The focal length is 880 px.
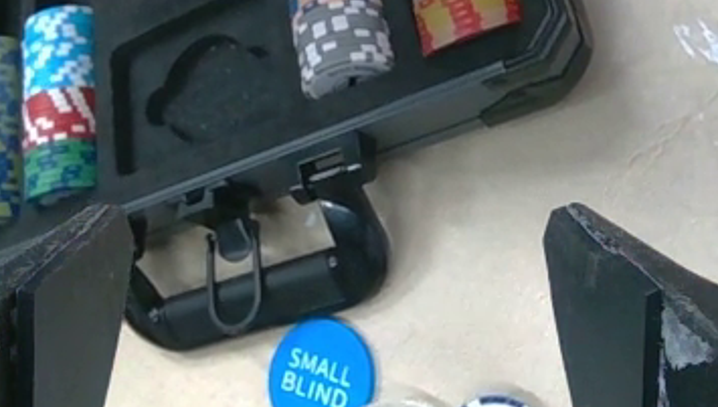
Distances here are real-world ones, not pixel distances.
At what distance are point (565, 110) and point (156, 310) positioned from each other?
20.0 centimetres

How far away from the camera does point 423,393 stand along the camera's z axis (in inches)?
14.09

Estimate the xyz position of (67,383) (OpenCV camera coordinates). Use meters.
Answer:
(-0.039, 0.024, 0.118)

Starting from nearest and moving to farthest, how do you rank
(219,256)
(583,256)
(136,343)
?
(583,256) → (219,256) → (136,343)

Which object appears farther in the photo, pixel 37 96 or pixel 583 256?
pixel 37 96

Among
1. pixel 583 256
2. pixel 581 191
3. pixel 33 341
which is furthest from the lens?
pixel 581 191

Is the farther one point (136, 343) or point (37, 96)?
point (136, 343)

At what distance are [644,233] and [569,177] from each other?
0.120ft

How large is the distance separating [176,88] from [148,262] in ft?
0.283

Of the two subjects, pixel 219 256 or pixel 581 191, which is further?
pixel 219 256

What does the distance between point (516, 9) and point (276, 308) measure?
0.160 meters

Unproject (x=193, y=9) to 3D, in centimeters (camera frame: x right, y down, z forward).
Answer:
(-7.6, -9.0, 39.8)

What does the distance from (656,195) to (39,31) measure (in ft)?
0.965

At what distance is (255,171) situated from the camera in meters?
0.362

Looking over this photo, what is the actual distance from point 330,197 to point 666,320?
0.258m

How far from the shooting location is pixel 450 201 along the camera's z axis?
0.371 m

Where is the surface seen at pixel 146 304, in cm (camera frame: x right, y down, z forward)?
(-9.7, 4.5, 40.3)

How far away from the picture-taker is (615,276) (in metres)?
0.115

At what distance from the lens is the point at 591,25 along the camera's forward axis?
357mm

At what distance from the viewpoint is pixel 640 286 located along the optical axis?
106 millimetres

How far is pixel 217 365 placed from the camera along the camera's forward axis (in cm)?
41.0

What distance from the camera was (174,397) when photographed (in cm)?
41.8

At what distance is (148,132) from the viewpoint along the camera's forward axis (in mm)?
411
